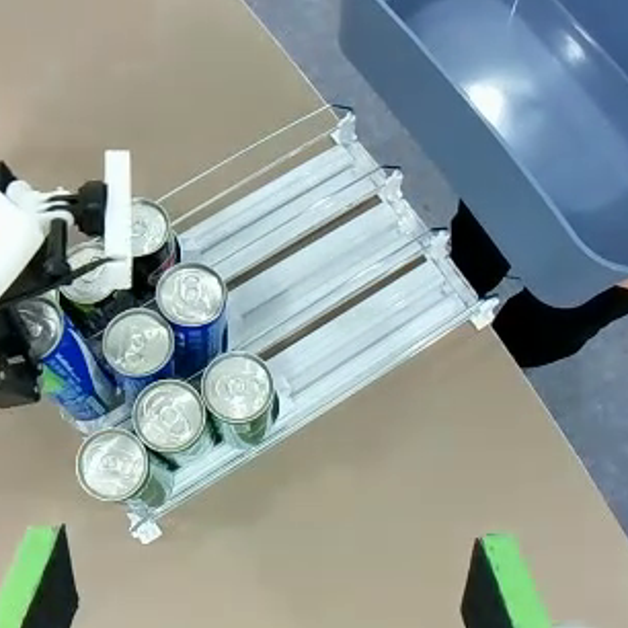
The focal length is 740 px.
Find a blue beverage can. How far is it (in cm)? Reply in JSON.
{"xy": [189, 292], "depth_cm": 54.2}
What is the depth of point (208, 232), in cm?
70.0
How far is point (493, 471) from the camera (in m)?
0.64
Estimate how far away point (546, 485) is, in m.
0.63
